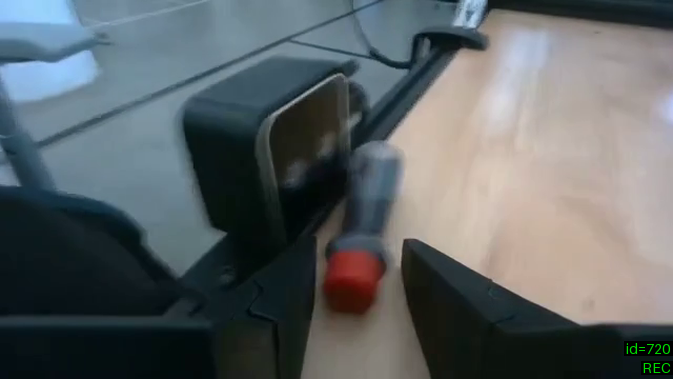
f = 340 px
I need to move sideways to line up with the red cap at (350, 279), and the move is 0.006 m left.
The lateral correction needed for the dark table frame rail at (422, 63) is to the right.
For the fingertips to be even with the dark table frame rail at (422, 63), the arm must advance 0.182 m.
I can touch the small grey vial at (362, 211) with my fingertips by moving 0.001 m left, 0.011 m up and 0.005 m forward.
